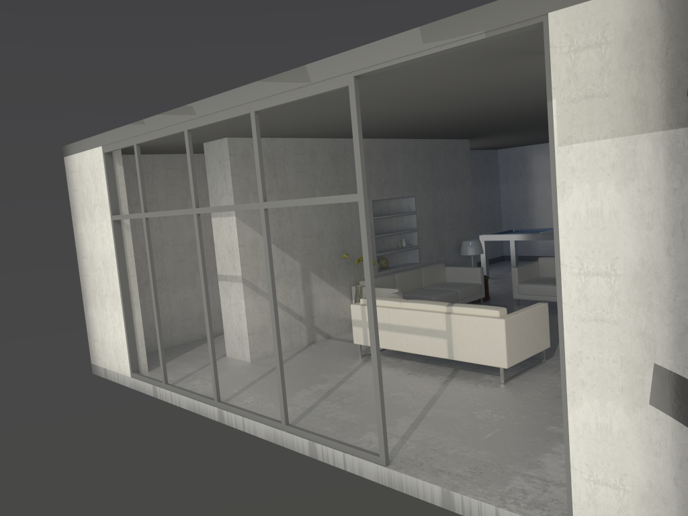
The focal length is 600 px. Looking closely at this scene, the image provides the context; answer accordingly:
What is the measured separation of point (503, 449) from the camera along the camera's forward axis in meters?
3.96

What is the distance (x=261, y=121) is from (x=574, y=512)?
157 inches

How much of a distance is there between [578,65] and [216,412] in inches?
161

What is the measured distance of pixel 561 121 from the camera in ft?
8.92

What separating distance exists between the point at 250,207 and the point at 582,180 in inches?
101

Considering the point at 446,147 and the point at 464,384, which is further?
the point at 446,147

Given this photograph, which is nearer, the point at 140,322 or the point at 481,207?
the point at 140,322

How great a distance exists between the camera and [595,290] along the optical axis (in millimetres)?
2711

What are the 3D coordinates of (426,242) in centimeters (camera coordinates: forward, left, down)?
(890, -123, -24)

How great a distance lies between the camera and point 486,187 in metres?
13.0

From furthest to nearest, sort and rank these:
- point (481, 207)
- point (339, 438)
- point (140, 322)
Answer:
point (481, 207) → point (140, 322) → point (339, 438)

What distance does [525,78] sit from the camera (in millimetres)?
4352

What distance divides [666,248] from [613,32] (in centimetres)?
93

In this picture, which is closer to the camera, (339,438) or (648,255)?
(648,255)

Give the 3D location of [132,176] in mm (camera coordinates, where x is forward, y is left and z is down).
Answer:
(7406, 2635, -1015)

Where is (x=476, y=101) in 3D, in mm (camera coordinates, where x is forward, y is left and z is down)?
(5318, -1184, -1400)

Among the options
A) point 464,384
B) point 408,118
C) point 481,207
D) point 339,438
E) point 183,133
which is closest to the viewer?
point 339,438

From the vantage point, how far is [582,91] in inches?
104

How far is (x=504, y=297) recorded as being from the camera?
30.0 ft

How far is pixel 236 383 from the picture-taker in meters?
5.96

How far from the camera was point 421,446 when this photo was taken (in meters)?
4.11

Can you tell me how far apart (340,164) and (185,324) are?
296 centimetres

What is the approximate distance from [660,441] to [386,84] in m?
2.73
